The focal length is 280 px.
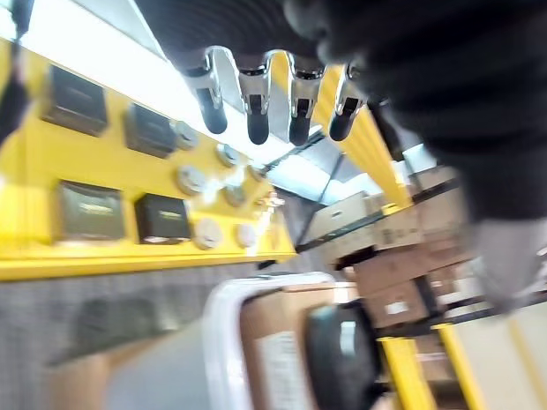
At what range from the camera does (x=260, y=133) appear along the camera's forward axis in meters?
0.169

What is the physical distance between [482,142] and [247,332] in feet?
0.937

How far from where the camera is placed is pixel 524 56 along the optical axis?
68mm

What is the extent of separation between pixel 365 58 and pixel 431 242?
1559mm

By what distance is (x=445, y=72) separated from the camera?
0.248 feet

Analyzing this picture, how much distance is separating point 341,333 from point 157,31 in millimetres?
349

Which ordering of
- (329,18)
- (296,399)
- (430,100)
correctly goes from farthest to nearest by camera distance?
(296,399) → (430,100) → (329,18)

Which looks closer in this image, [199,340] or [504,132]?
[504,132]

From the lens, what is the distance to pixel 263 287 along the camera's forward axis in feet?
1.102

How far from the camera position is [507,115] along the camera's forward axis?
0.082 m

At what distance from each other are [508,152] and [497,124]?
0.055ft

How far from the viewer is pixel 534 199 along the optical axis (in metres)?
0.113

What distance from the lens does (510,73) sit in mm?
72

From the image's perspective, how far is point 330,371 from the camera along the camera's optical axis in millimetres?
279

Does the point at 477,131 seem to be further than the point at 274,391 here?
No

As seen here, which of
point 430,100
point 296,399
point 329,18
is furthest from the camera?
point 296,399

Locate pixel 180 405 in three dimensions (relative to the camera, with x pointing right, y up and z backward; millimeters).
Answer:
(-103, -222, -293)

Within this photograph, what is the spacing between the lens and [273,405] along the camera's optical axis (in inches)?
10.44

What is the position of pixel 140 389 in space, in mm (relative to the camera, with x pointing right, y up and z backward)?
(-169, -235, -340)

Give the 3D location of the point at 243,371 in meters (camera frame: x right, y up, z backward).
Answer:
(-0.032, -0.181, -0.286)

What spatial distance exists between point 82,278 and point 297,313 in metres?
0.598

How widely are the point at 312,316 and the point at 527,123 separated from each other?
285 millimetres

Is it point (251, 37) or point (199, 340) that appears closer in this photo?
point (251, 37)
